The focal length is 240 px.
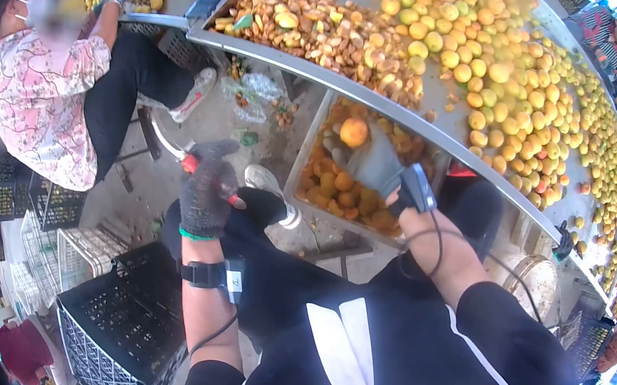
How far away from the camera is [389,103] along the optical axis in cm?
36.7

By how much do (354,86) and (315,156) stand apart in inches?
10.28

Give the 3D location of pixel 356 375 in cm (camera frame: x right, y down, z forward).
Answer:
(3.8, 15.2, 15.0)

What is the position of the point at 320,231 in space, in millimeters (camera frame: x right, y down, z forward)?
(42, 140, 840)

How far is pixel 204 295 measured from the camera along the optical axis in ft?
0.971

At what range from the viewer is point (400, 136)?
1.946 feet

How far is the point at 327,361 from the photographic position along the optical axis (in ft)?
0.559

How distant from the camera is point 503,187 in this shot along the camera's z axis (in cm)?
36.3

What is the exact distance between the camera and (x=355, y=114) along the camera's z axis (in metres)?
0.613

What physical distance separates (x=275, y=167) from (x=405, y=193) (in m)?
0.579

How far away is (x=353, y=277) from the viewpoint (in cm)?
80.8

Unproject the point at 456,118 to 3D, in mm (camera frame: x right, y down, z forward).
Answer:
(317, -160, 420)

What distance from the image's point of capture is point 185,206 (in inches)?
10.96

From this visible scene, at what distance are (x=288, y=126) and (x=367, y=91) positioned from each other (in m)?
0.510

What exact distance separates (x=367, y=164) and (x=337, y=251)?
1.658 ft

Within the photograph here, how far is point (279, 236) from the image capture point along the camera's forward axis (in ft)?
2.747

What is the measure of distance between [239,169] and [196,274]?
59.8cm
